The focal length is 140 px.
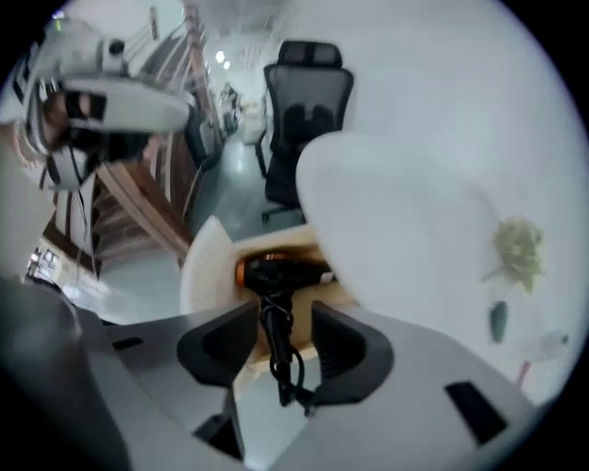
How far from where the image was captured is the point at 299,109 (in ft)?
2.165

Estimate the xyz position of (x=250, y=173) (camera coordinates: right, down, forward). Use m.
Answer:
(-0.484, -0.719, 1.511)

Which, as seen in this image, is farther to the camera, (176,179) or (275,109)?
(176,179)

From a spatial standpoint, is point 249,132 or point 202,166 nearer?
point 249,132

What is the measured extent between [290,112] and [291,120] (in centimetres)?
4.5

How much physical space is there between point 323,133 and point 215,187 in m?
1.213

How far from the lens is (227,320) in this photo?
0.063 meters

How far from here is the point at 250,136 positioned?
1.796 ft

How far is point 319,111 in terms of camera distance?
0.657 meters

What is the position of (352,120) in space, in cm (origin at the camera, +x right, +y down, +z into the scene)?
(37.3, -71.5, 68.9)

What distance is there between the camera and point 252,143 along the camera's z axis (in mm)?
516

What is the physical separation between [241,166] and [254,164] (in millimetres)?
163

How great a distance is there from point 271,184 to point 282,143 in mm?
346

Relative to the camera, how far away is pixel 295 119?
0.702 meters

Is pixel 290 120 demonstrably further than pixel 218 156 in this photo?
No

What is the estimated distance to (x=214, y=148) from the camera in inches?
59.83

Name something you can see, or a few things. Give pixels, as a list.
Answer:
- drawer (290,242)
- hair dryer (276,273)

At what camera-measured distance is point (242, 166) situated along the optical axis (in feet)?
5.159
